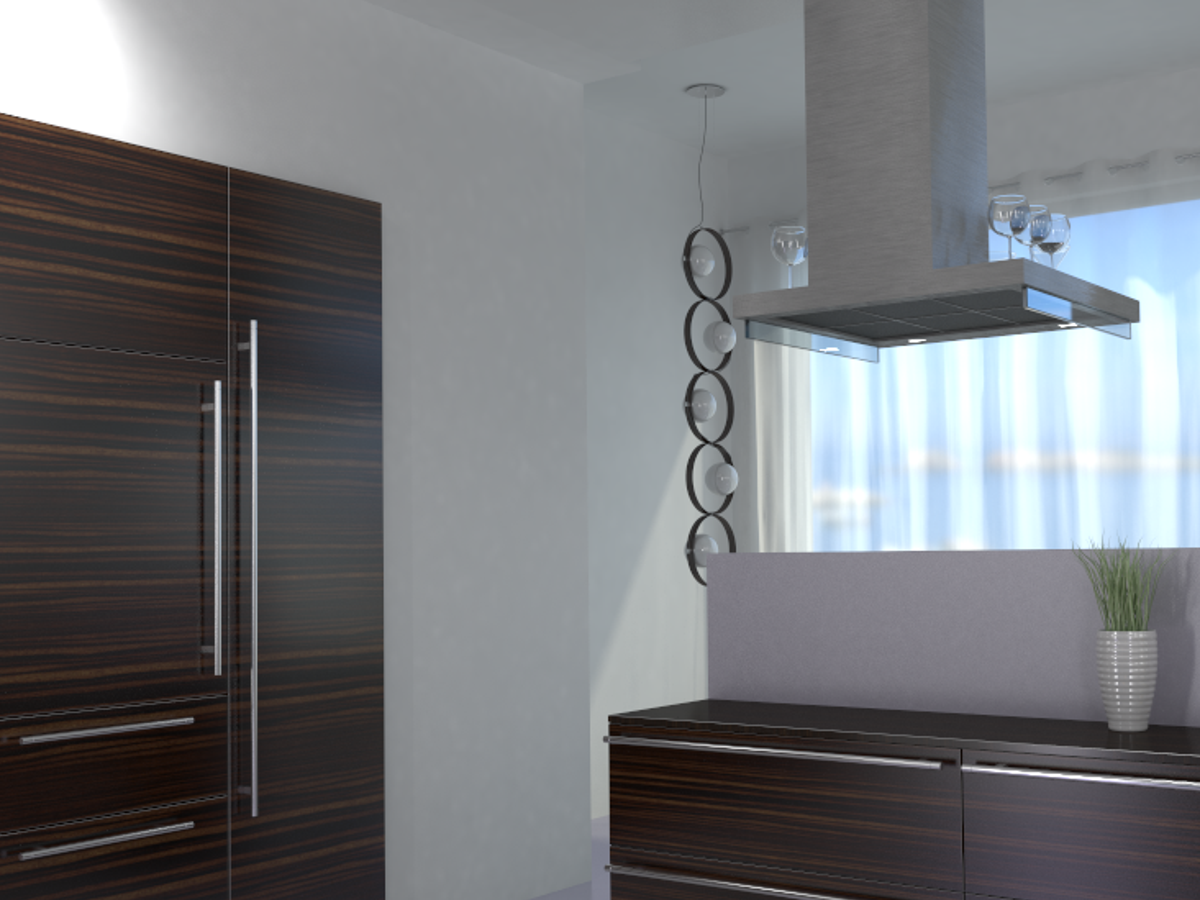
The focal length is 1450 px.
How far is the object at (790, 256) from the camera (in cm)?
460.2
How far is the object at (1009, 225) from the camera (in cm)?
423.0
